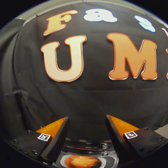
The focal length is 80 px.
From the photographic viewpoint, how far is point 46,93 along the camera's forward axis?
0.54 m

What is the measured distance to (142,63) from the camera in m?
0.34

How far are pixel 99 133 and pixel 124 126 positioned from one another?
632 mm

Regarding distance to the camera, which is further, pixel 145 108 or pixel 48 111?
pixel 48 111

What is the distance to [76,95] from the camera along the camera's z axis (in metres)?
0.48

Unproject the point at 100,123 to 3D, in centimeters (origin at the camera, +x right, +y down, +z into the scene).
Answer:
(12.4, 35.6, 50.3)

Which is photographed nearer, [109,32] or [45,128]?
[45,128]

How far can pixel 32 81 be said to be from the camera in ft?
1.79

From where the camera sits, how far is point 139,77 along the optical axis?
0.37 m

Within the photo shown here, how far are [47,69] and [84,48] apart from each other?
29.4cm

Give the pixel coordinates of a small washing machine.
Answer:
(87, 154)

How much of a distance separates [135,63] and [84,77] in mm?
324

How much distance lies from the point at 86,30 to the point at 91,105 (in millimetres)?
557

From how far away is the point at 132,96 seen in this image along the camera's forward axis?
414mm

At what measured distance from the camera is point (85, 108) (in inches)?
19.56

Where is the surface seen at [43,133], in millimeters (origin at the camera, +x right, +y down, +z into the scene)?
(-56, 77, 67)

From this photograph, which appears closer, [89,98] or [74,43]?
[74,43]

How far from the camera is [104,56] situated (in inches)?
14.81
